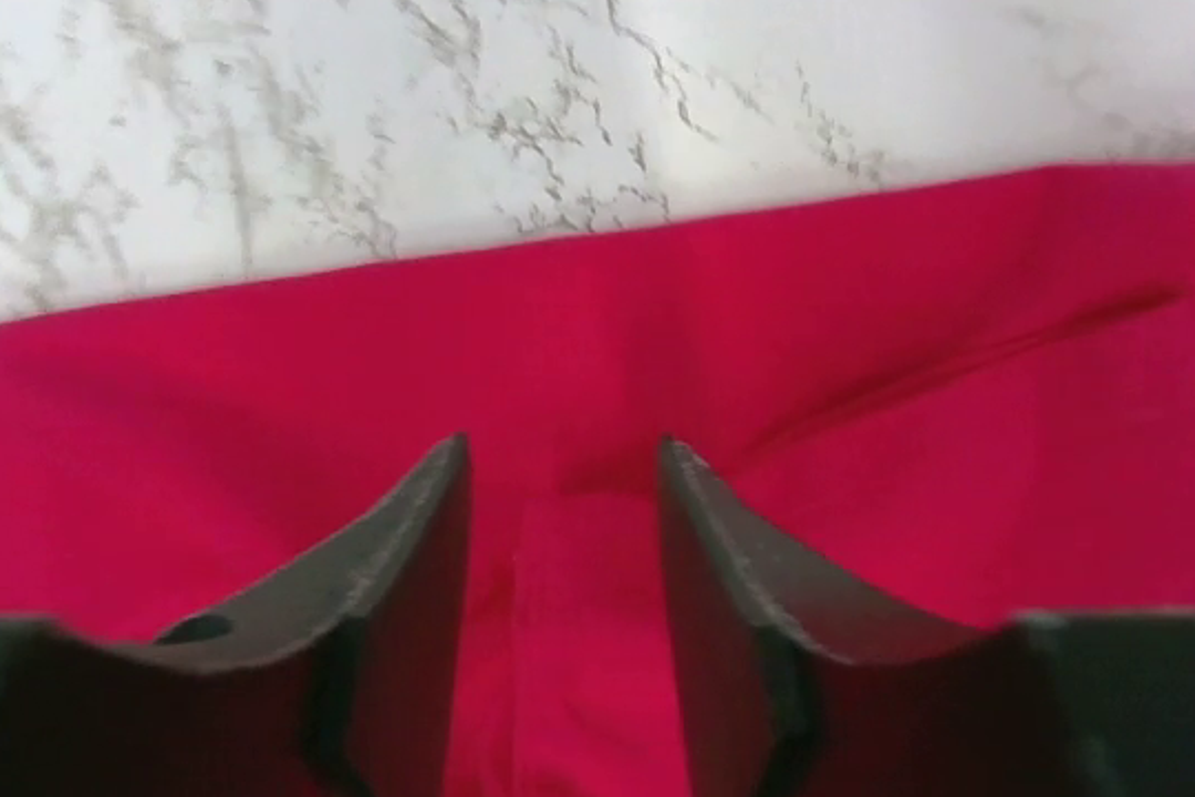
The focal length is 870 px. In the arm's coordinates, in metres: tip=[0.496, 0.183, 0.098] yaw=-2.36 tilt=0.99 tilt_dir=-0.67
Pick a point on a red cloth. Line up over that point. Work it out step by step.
Red cloth: pixel (1003, 392)
Spot straight below the gripper: (616, 454)
Error right in the image ≈ 0.093 m
Error up in the image ≈ 0.013 m
Image right, in the arm's axes = (cos(yaw), sin(yaw)) = (cos(-2.36), sin(-2.36)) = (-0.710, -0.704)
Image up, in the arm's axes = (-sin(yaw), cos(yaw)) = (0.704, -0.710)
Move = error right * image right + error up * image up = 0.093 * (-0.710, -0.704) + 0.013 * (0.704, -0.710) = (-0.057, -0.075) m
Target = tip + move = (0.496, 0.183) + (-0.057, -0.075) = (0.439, 0.108) m
Length of the move = sqrt((-0.057)^2 + (-0.075)^2) = 0.094 m
Already lined up (within 0.02 m)? 0.094 >= 0.02, so no
